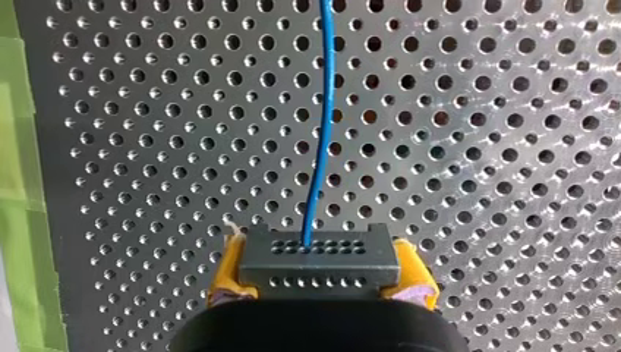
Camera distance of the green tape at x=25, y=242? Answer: 320mm.
